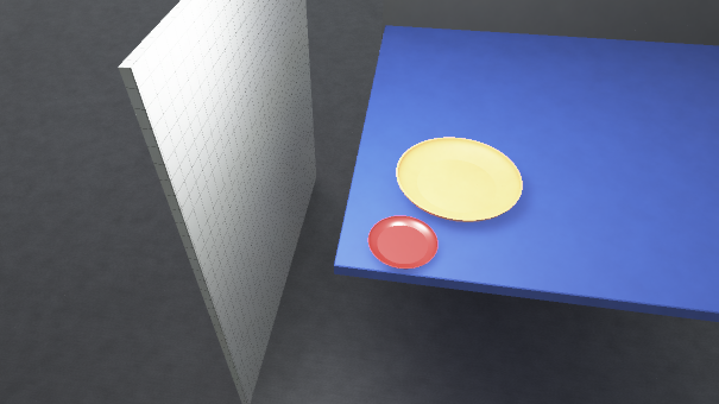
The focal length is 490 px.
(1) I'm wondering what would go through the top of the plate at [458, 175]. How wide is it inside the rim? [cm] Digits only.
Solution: 26.4
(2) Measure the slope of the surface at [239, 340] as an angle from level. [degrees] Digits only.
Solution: 90
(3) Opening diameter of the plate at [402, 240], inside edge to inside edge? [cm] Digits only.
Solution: 13.5
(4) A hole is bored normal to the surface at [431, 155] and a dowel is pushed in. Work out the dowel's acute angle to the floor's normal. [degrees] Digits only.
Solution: 22
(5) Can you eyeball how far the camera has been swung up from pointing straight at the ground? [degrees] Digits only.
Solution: 45
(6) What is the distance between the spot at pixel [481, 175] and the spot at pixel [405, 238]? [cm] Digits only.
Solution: 26.7
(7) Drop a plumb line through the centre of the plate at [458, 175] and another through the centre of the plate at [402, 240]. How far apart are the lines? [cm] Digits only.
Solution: 21.8
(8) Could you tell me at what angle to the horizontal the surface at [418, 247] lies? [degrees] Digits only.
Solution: 0
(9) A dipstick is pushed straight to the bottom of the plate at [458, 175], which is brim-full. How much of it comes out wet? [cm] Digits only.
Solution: 2.8
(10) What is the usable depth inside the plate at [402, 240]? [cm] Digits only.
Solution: 1.0
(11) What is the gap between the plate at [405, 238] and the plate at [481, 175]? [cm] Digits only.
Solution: 2.0
